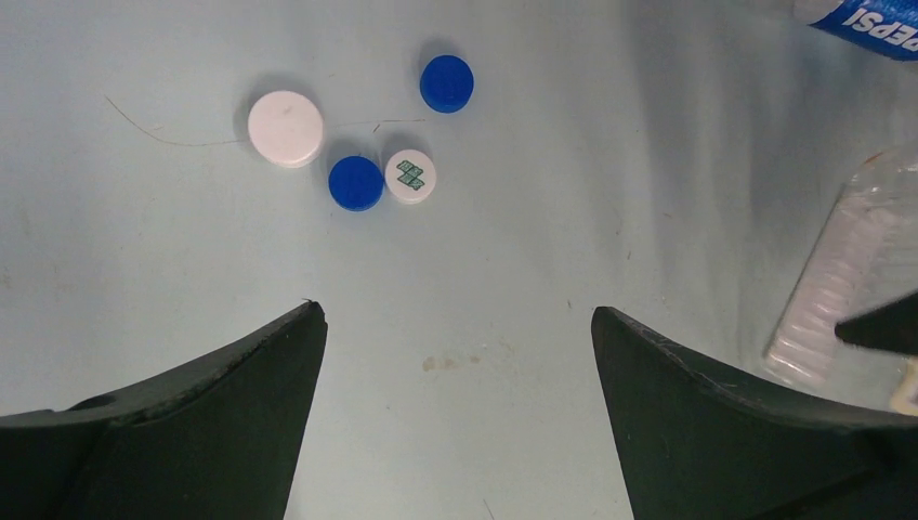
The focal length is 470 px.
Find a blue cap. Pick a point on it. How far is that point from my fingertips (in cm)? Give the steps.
Where the fingertips would meet: at (454, 316), depth ≈ 14.9 cm
Blue cap: at (447, 80), depth ≈ 26.3 cm
Ahead = object depth - fingertip depth = 26.3 - 14.9 = 11.4 cm
Right of the fingertips ≈ -0.6 cm
Down from the fingertips ≈ -12.0 cm
Total distance = sqrt(ahead^2 + right^2 + down^2) = sqrt(11.4^2 + (-0.6)^2 + (-12.0)^2) = 16.6 cm
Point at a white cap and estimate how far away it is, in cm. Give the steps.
Position in the image: (285, 118)
Edge pixels: (285, 91), (285, 167)
Span in the image = 167 - 91 = 76 px
True span ≈ 4.0 cm
Distance = focal length * true span / span in the image = 470 * 4.0 / 76 = 24.7 cm
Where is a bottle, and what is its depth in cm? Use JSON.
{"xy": [875, 22], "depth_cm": 27.7}
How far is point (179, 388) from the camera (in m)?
0.083
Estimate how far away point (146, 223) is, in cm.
24.8
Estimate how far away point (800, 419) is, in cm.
6.1
